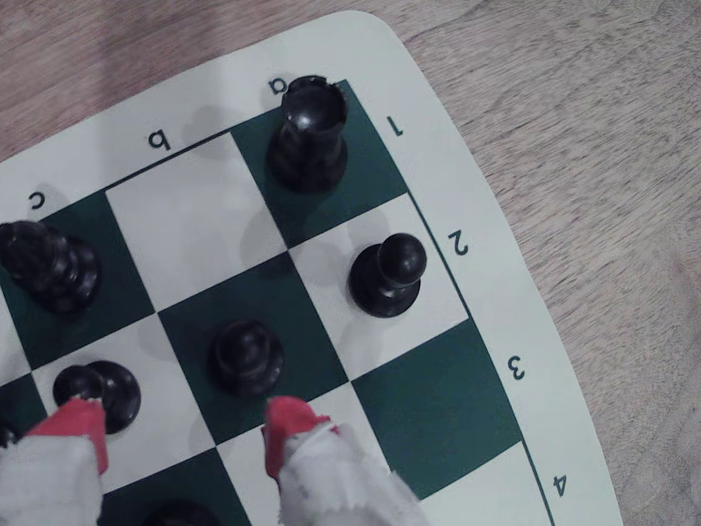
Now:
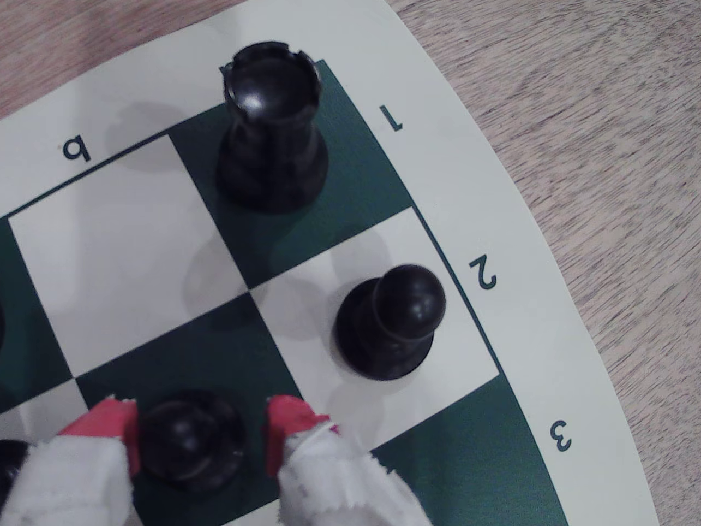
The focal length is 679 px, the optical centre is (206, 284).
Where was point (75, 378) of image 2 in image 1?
[157, 312]
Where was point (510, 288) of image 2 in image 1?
[478, 255]
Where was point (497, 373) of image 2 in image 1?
[467, 317]
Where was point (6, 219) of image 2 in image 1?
[103, 191]
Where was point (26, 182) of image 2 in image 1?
[118, 164]
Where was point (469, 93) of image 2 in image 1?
[455, 107]
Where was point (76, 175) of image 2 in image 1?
[159, 160]
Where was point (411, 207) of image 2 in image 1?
[406, 193]
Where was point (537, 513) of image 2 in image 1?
[498, 427]
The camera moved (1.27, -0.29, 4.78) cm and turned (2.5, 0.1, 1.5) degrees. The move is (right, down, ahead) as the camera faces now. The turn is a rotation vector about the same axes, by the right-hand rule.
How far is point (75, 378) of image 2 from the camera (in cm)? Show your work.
Match in image 1: (157, 312)
Lens distortion: small
With the camera's turn undone = (157, 312) rotated by (-2.5, -0.1, -1.5) degrees = (157, 343)
Disparity in x = 157 - 75 = 82 px
Pixels from centre = 157 - 206 = -49 px
Depth = (focal length * move right - pixels from centre * move ahead) / disparity = (679 * 1.27 - (-49) * 4.78) / 82 = (862.33 - (-234.22)) / 82 = 1096.55 / 82 = 13.4 cm
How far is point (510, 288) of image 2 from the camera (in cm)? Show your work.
Match in image 1: (478, 255)
Lens distortion: too large to triangulate
Depth ≈ 12.3 cm
